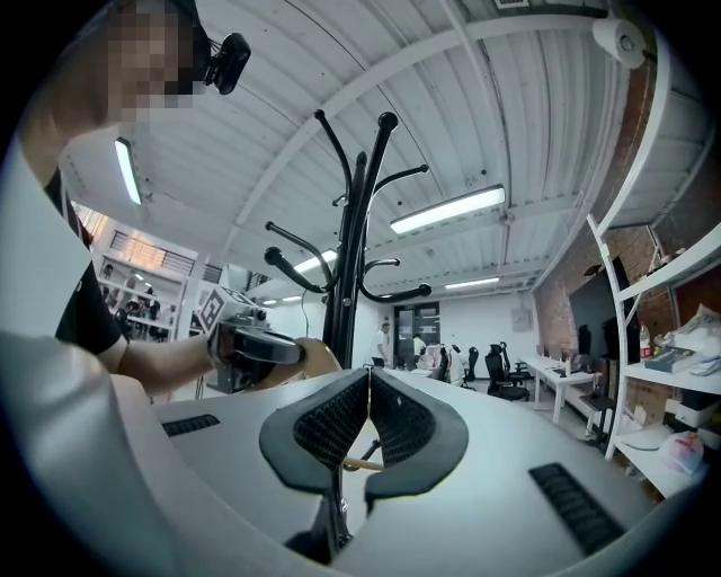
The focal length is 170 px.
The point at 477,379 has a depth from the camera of 4.1 m.
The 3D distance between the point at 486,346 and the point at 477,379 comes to 1.0 m.
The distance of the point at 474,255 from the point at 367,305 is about 3.0 m.
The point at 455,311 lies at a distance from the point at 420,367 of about 2.7 m.
